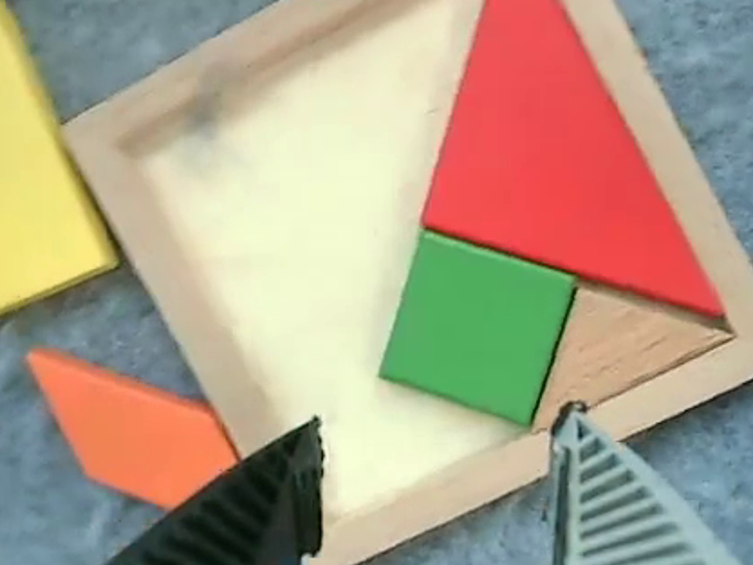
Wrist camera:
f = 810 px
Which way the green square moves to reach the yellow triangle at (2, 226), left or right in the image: left.
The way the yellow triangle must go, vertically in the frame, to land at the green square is down.
